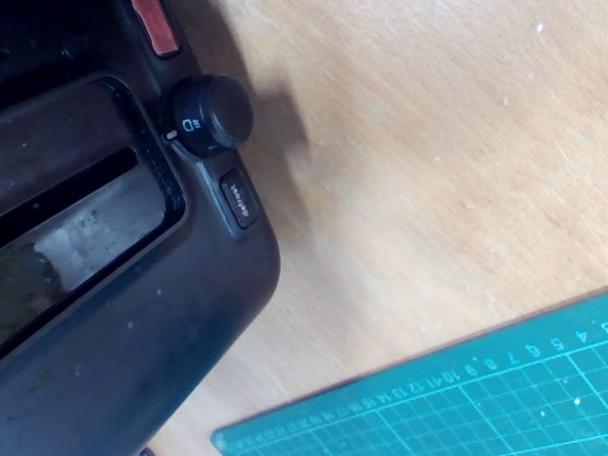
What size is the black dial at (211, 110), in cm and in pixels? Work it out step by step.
True size ≈ 4.4 cm
Edge pixels: (205, 156), (216, 74)
Size in the image = √((216 − 205)² + (156 − 74)²) = 83 px
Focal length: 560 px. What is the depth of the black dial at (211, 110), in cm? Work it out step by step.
Distance from the camera = focal length × true size ÷ size in the image = 560 × 4.4 ÷ 83 = 29.7 cm
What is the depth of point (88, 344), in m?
0.24
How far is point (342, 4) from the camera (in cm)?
32.1
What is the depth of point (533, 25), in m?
0.29
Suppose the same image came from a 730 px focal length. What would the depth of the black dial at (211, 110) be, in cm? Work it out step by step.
Distance from the camera = focal length × true size ÷ size in the image = 730 × 4.4 ÷ 83 = 38.7 cm
